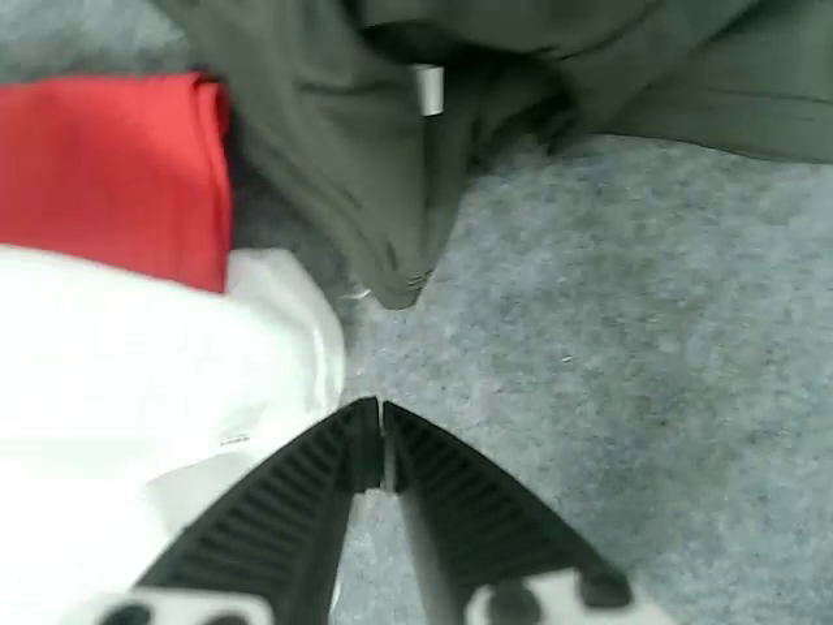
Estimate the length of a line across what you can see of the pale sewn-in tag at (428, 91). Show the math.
Physical size ≈ 1.4 cm
Opposite edges: (428, 64), (428, 116)
Size in pixels = 116 - 64 = 52 px
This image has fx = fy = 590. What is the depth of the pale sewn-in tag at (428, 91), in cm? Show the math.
Depth = focal length × physical size / size in pixels = 590 × 1.4 / 52 = 15.9 cm
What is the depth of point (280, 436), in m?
0.178
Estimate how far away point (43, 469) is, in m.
0.144
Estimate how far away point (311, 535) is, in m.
0.091
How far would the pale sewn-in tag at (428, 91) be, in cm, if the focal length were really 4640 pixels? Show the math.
Depth = focal length × physical size / size in pixels = 4640 × 1.4 / 52 = 124.9 cm
